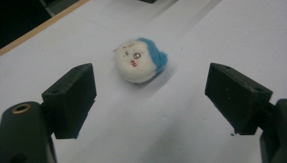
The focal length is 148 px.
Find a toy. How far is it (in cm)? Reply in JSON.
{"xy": [139, 60], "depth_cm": 16.1}
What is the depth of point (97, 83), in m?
0.198
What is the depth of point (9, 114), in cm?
6.1
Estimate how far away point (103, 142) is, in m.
0.147
